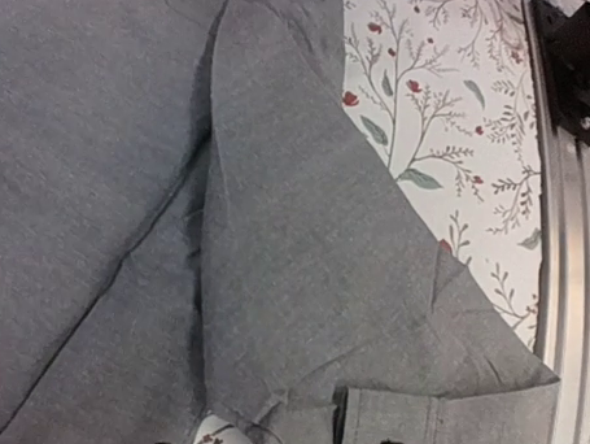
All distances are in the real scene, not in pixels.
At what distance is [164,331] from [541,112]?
13.23 inches

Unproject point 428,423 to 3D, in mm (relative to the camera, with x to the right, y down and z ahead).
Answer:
(68, 100, 199)

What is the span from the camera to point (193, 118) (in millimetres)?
230

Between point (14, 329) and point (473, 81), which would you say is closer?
point (14, 329)

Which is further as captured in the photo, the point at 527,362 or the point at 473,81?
the point at 473,81

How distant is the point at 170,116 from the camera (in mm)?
228

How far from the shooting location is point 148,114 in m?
0.226

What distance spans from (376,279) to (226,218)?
3.36 inches

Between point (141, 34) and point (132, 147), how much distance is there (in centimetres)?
8.6

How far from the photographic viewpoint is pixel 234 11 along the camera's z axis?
26.6 centimetres

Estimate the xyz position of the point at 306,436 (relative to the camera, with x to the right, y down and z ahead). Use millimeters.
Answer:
(6, 99, 187)

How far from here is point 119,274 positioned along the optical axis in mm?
188

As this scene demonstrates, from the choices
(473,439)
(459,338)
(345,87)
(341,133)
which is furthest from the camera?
(345,87)

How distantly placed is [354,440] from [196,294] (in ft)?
0.335

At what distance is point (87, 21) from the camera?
242mm

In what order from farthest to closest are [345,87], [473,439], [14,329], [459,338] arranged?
[345,87] > [459,338] > [473,439] > [14,329]

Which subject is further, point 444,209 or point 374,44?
point 374,44

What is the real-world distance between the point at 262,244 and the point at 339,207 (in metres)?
0.049

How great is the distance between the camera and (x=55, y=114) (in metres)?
0.210

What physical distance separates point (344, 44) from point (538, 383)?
0.256m

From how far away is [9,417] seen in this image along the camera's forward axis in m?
0.152

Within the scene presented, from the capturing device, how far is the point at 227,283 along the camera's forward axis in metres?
0.198

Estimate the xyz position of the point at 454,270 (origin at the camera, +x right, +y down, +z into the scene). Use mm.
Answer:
(92, 27, 242)
